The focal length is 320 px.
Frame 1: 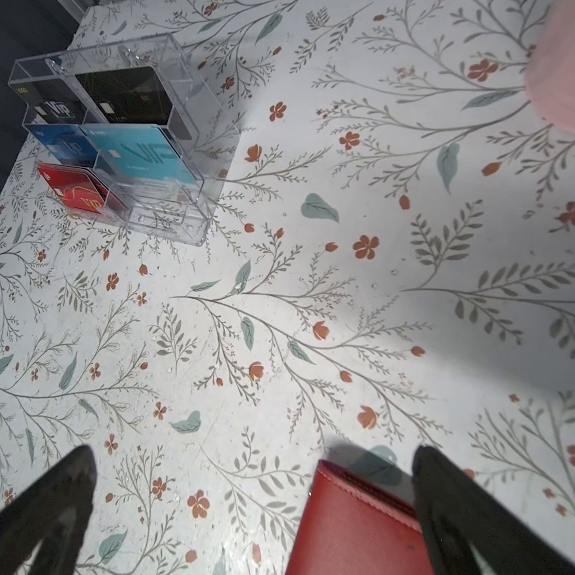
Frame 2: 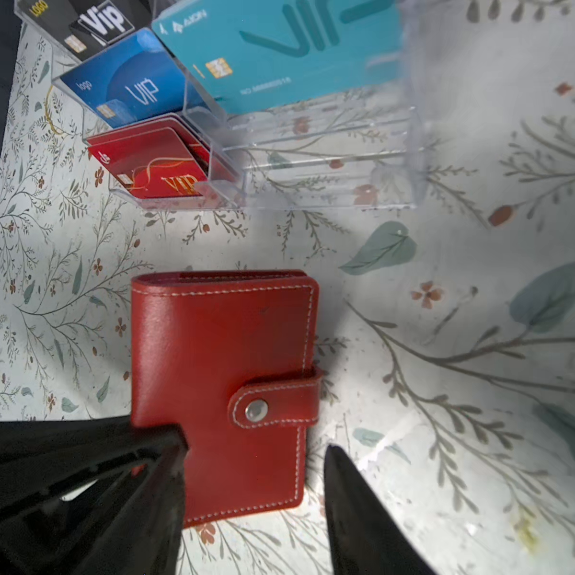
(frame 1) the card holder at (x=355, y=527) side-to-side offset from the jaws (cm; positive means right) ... 5.4
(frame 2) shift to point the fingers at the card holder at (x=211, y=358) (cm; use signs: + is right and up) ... -1.6, 0.6
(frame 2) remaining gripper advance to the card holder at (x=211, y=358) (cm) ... 3.8
